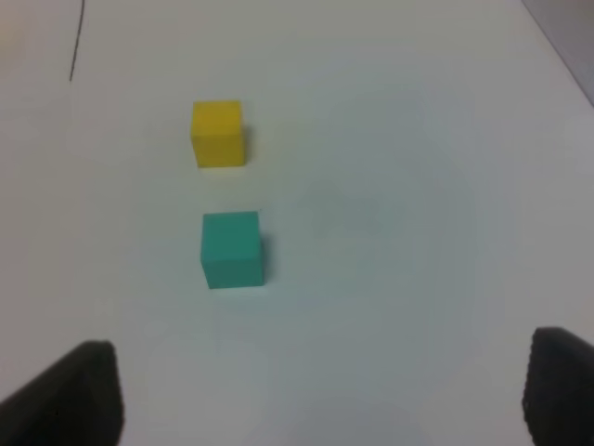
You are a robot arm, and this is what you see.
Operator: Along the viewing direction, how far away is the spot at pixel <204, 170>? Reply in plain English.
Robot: From where the picture was taken, the spot at pixel <204, 170> is about 477 millimeters away.
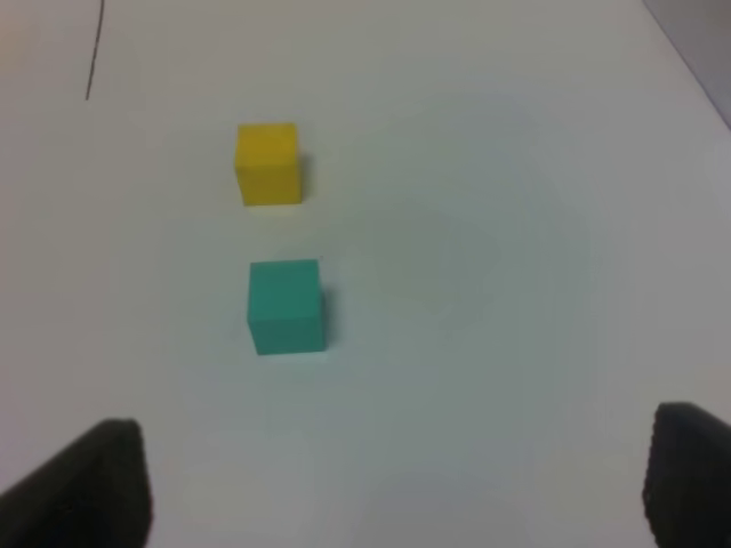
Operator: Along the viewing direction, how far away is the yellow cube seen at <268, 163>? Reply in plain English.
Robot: From where the picture was taken, the yellow cube seen at <268, 163> is about 448 millimeters away.
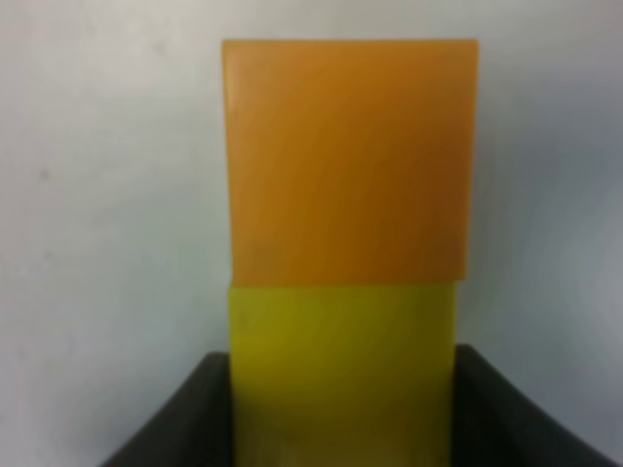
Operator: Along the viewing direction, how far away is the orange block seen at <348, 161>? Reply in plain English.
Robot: From where the picture was taken, the orange block seen at <348, 161> is about 111 millimeters away.
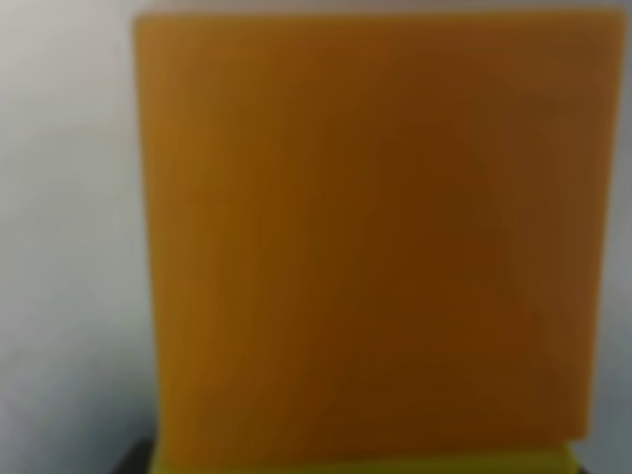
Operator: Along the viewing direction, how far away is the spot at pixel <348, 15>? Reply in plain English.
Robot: From where the picture was taken, the spot at pixel <348, 15> is about 86 millimeters away.
